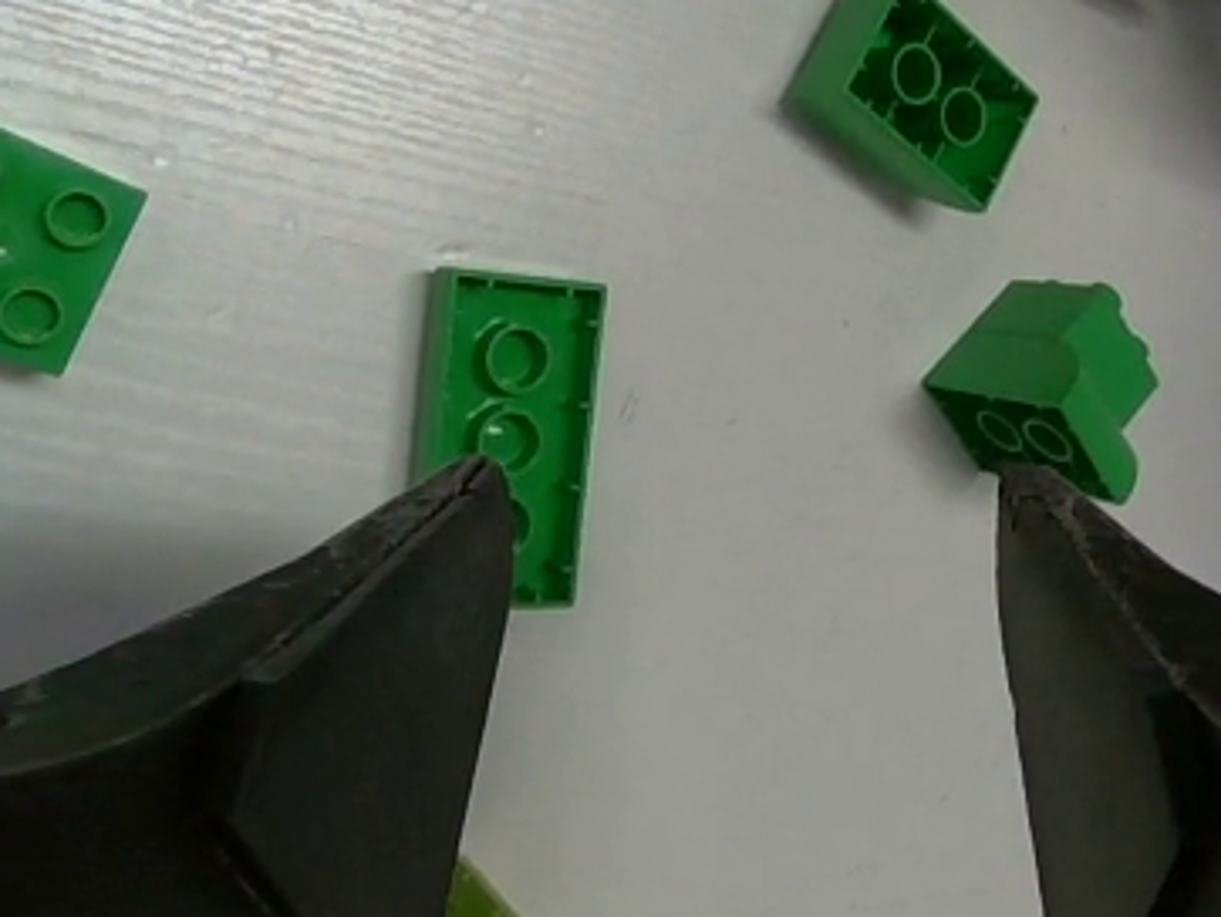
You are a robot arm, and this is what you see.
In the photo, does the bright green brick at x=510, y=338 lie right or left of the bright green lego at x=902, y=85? left
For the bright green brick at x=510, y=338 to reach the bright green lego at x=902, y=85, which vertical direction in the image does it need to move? up
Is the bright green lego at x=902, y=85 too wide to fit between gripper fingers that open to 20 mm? Yes
